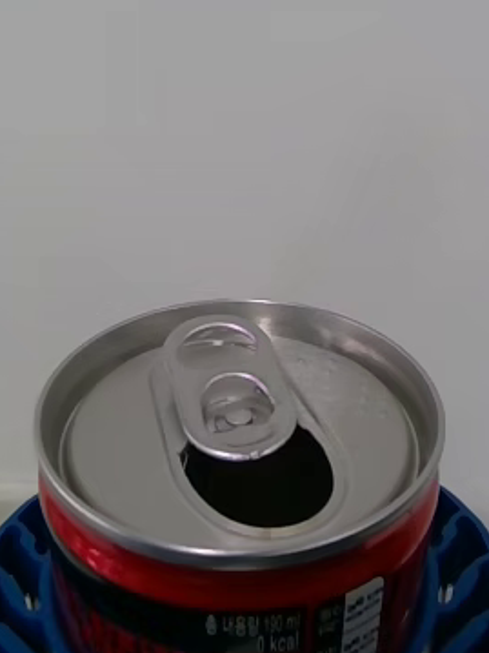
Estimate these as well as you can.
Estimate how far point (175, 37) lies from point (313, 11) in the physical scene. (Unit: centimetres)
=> 5.7 cm.
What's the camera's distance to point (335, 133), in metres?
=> 0.289 m.
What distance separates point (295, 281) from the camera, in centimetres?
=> 33.2 cm.
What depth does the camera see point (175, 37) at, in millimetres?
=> 278 mm.
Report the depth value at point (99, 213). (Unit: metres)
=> 0.329 m.
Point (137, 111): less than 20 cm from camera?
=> No.
